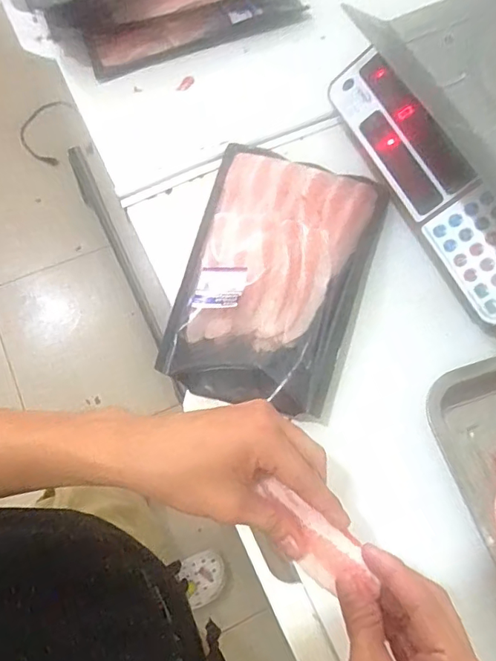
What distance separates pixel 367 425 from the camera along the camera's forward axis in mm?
508

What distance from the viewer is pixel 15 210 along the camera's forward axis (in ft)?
6.07

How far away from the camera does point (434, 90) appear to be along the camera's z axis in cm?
54.6

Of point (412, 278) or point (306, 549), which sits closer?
point (306, 549)

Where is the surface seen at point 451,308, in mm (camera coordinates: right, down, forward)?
(215, -23, 551)

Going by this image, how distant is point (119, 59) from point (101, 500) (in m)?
0.56

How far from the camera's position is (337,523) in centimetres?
34.5

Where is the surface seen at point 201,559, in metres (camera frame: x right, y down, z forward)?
(-0.120, 0.593, 1.352)

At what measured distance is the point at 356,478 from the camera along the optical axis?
50.5 centimetres

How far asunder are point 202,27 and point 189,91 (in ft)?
0.31

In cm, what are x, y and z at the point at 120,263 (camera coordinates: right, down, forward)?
(-39.9, -21.1, 163.8)

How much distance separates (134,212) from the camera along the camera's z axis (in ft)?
1.99

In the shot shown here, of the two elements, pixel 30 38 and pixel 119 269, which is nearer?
pixel 30 38

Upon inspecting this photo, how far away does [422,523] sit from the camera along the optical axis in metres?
0.48

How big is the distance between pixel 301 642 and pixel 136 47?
0.70 metres

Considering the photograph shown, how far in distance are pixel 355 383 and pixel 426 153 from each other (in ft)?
0.85

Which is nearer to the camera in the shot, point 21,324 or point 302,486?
point 302,486

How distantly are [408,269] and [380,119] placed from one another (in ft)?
0.56

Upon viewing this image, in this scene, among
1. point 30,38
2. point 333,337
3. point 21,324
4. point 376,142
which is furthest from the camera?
point 21,324

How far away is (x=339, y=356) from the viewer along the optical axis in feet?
1.69

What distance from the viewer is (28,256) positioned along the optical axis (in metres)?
1.73

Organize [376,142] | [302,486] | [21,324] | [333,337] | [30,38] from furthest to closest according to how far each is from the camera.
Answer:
[21,324] > [30,38] > [376,142] > [333,337] > [302,486]

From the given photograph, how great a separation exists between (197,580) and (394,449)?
1.02m
